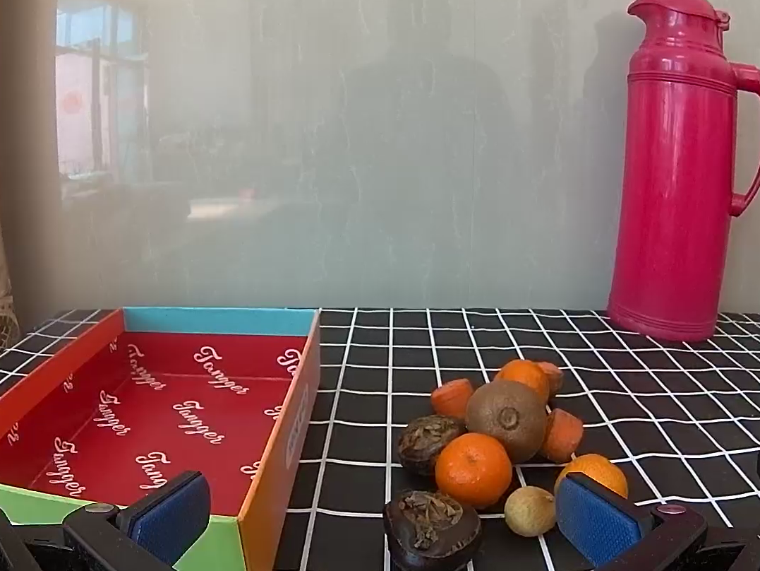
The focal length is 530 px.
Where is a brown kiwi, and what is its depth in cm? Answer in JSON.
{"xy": [504, 410], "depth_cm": 26.9}
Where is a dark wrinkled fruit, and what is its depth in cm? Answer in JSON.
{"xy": [426, 436], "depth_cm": 28.0}
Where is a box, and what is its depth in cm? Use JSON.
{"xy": [156, 395], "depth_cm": 35.8}
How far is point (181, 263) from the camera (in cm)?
58.2
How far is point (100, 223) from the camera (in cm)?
56.2
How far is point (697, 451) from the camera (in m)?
0.300
